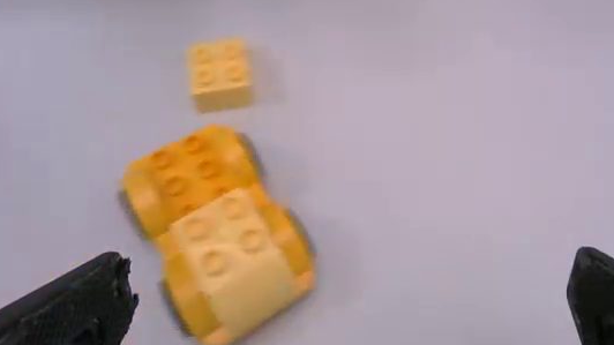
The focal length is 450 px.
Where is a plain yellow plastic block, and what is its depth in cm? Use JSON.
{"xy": [221, 82], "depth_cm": 24.8}
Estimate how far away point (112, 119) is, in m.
0.253
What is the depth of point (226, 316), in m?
0.172
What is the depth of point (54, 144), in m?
0.241
